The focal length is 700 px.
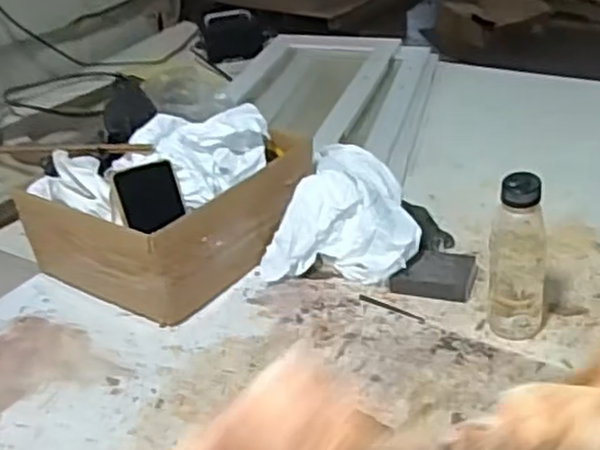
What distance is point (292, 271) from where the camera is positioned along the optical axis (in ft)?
3.064

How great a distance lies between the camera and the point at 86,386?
2.631 ft

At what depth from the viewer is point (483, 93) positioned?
140.3 centimetres

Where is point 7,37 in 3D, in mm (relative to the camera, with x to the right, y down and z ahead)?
(-589, -369, 1537)

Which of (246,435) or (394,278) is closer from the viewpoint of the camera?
(246,435)

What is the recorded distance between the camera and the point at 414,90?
1.412 meters

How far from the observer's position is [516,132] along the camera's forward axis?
1.264 metres

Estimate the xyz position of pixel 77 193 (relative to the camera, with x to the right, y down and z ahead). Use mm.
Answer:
(-270, -33, 896)

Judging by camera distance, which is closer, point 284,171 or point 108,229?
point 108,229

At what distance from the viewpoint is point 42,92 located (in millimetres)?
1611

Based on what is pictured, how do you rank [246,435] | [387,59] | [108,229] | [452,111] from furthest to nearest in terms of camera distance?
[387,59]
[452,111]
[108,229]
[246,435]

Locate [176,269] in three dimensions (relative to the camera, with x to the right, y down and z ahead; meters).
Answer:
(-0.145, 0.056, 0.844)

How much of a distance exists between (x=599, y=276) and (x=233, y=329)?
1.567 feet

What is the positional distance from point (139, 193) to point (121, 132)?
0.472 ft

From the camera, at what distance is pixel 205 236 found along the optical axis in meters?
0.886

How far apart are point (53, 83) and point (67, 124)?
0.331m

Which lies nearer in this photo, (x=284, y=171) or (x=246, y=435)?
(x=246, y=435)

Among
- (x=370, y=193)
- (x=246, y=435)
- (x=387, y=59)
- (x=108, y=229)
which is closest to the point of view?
(x=246, y=435)

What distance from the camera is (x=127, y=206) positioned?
87.2 cm

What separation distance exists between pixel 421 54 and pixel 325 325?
2.956 feet

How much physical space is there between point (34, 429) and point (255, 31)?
1169 millimetres

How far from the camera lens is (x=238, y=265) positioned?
952 mm

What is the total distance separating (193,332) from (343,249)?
234mm
